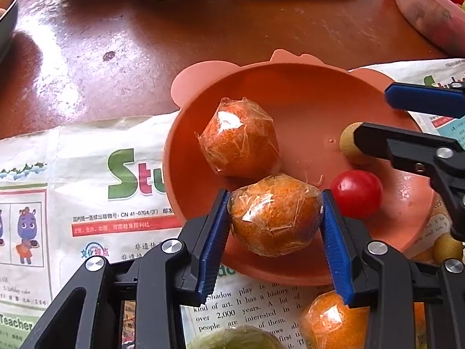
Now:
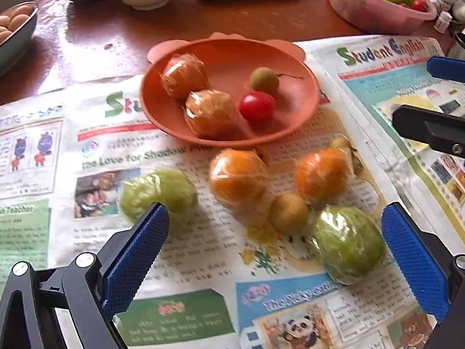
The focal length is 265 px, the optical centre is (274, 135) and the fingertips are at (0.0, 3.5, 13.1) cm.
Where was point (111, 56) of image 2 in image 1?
[112, 73]
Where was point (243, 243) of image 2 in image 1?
out of view
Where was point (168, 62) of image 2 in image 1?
[214, 114]
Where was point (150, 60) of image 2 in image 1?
[177, 98]
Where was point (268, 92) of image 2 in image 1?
[370, 169]
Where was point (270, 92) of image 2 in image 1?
[371, 168]
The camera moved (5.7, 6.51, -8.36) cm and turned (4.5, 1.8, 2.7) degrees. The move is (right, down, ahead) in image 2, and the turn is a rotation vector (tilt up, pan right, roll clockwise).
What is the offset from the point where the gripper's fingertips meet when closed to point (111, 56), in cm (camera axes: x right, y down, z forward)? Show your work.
Match in image 1: (112, 73)
Lens distortion: too large to triangulate
Depth ≈ 26.2 cm
Right of the camera ≈ -19.4 cm
Down from the camera ≈ -9.4 cm
From the fingertips = (right, down, depth) - fingertips = (-19.4, -9.4, 26.2) - (0.0, 3.5, 13.1) = (-19.4, -12.9, 13.1) cm
If I closed now, would that point be between the fingertips? no
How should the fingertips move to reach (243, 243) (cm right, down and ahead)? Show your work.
Match in image 1: out of view, so can't triangulate
Depth ≈ 16.6 cm
Right of the camera ≈ -2.1 cm
Down from the camera ≈ 7.2 cm
From the fingertips = (right, down, depth) - fingertips = (-2.1, 7.2, 16.6) - (0.0, 3.5, 13.1) = (-2.1, 3.7, 3.5) cm
If I closed now, would that point be between the fingertips? no
